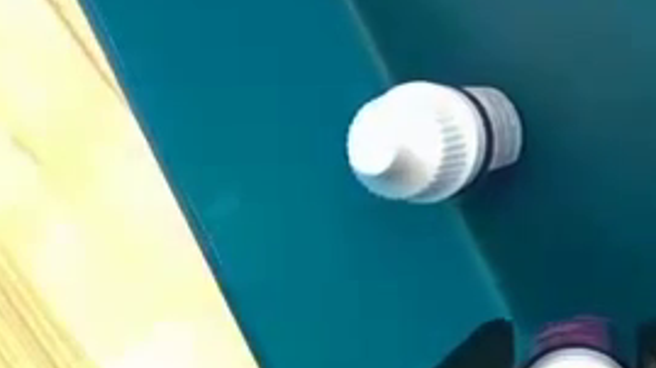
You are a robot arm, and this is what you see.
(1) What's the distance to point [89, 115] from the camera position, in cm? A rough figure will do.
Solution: 18 cm
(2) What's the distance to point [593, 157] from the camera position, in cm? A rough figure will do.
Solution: 14 cm
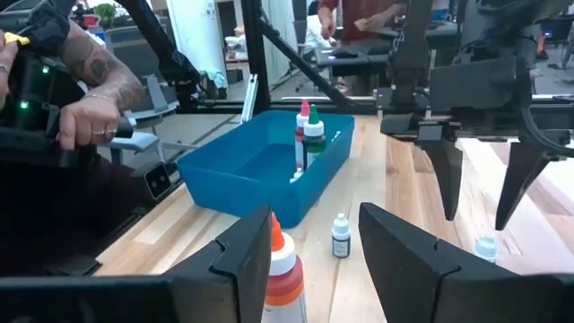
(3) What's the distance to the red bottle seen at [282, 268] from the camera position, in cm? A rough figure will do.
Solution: 19 cm
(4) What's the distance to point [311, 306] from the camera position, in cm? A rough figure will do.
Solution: 26 cm
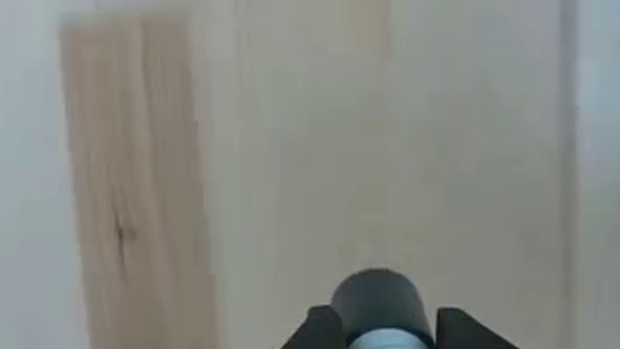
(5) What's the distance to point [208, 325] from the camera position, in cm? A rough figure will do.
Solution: 17 cm
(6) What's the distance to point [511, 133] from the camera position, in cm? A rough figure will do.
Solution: 15 cm
